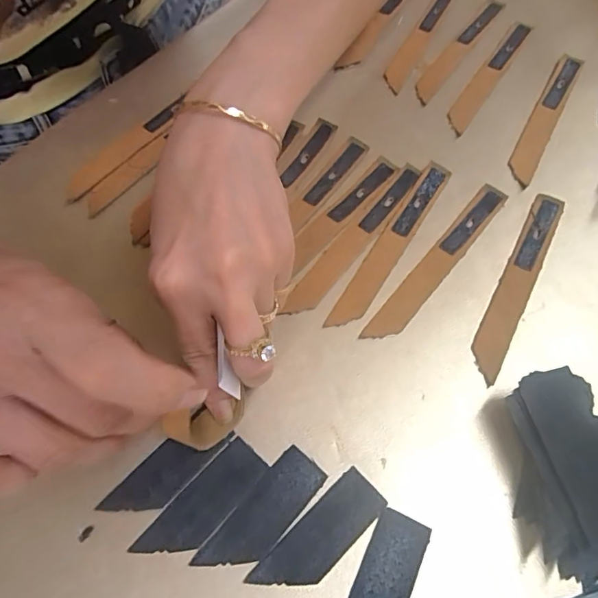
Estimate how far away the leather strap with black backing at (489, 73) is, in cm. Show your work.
Edges: (523, 24), (451, 128)
Physical span ≈ 8.9 cm
Span in the image = √((523 - 451)² + (128 - 24)²) = 126 px
Focal length ≈ 470 px
Depth = focal length · physical span / span in the image = 470 · 8.9 / 126 = 33.2 cm
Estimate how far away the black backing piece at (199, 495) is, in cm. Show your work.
Edges: (243, 440), (137, 552)
Physical span ≈ 7.0 cm
Span in the image = √((243 - 137)² + (552 - 440)²) = 154 px
Depth = focal length · physical span / span in the image = 470 · 7.0 / 154 = 21.4 cm
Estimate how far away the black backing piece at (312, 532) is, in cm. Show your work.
Edges: (355, 468), (247, 583)
Physical span ≈ 6.9 cm
Span in the image = √((355 - 247)² + (583 - 468)²) = 158 px
Depth = focal length · physical span / span in the image = 470 · 6.9 / 158 = 20.5 cm
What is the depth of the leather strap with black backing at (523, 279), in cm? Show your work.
Edges: (551, 196), (480, 372)
Physical span ≈ 10.6 cm
Span in the image = √((551 - 480)² + (372 - 196)²) = 190 px
Depth = focal length · physical span / span in the image = 470 · 10.6 / 190 = 26.2 cm
